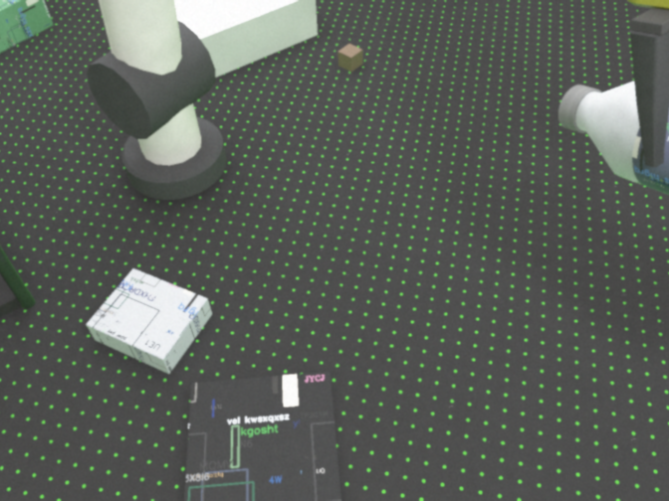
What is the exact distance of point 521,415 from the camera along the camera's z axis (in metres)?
0.60

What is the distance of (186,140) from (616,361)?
0.50 meters

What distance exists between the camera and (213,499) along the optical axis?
0.55 metres

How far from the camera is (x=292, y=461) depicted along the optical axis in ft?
1.86

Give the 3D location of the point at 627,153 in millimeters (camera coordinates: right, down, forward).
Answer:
(174, -58, 404)

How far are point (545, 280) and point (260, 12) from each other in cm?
51.9

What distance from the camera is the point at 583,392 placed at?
61.2cm

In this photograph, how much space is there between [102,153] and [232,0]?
28.5cm

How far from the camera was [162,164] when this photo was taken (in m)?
0.77

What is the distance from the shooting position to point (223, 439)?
1.911 ft

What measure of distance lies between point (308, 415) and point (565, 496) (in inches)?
8.77

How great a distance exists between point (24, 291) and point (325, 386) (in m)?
0.32

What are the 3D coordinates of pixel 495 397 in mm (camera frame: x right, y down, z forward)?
(145, 132, 612)

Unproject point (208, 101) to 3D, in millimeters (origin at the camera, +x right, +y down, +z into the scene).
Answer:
(-167, -197, 896)

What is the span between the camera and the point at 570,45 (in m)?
0.95

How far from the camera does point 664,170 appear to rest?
1.271 feet

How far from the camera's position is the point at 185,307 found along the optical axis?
25.60 inches
